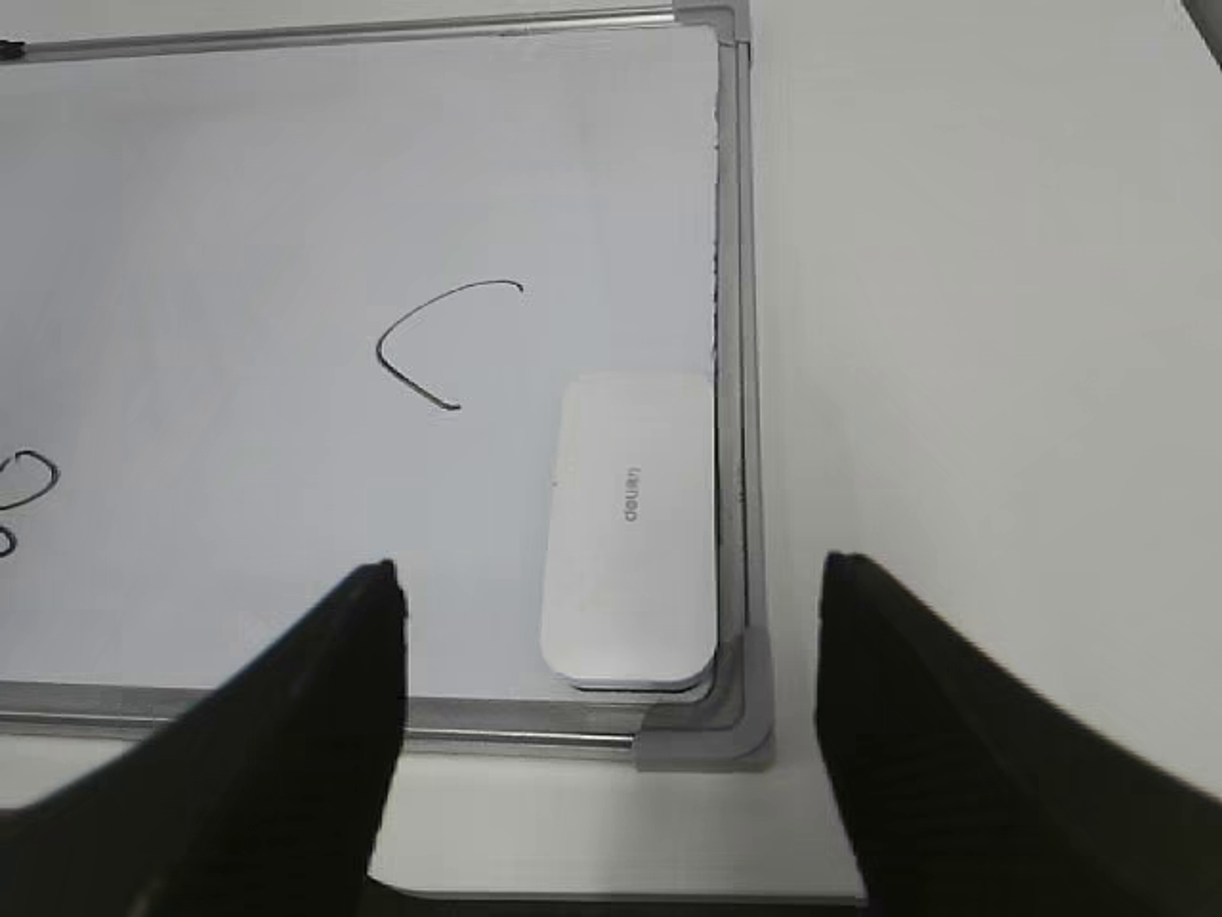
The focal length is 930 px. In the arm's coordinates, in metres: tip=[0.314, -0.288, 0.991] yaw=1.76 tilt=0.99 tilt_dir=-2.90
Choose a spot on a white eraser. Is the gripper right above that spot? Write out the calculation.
White eraser: at (631, 581)
Where the gripper would land: (652, 862)
Gap right in the picture ~ -0.004 m
Gap up in the picture ~ 0.094 m
Picture right, in the arm's axes = (cos(yaw), sin(yaw)) = (cos(1.76), sin(1.76)) = (-0.188, 0.982)
Picture up, in the arm's axes = (-sin(yaw), cos(yaw)) = (-0.982, -0.188)
Move = gap right * picture right + gap up * picture up = -0.004 * (-0.188, 0.982) + 0.094 * (-0.982, -0.188) = (-0.092, -0.022) m
Target = tip + move = (0.314, -0.288) + (-0.092, -0.022) = (0.222, -0.310) m
Length of the move = sqrt((-0.092)**2 + (-0.022)**2) = 0.095 m
Lined up (within 0.02 m)? 0.095 >= 0.02, so no
